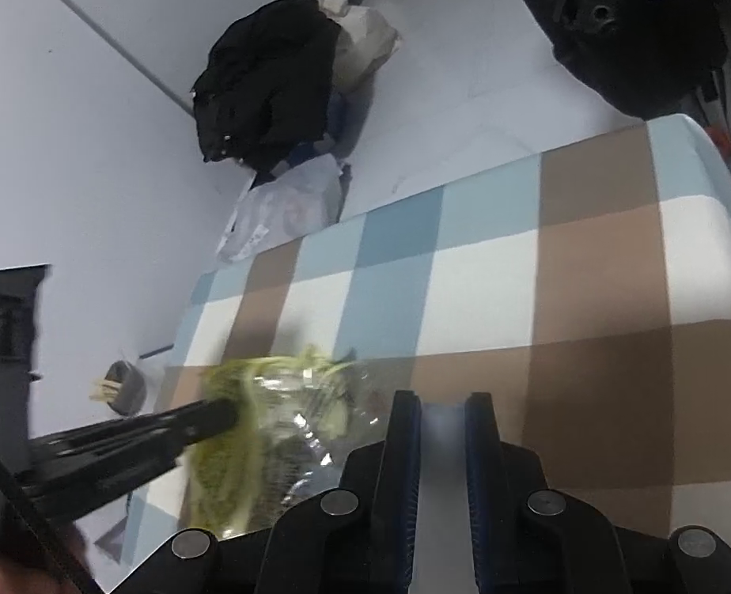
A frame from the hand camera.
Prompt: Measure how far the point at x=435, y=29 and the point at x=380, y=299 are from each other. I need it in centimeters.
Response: 149.3cm

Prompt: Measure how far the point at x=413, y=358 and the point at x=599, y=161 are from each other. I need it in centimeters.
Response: 14.1cm

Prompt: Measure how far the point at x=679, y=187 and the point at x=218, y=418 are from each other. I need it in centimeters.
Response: 26.5cm

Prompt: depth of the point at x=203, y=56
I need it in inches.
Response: 55.5in

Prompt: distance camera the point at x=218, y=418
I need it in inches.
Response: 10.2in

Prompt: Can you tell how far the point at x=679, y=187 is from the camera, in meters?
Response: 0.185m

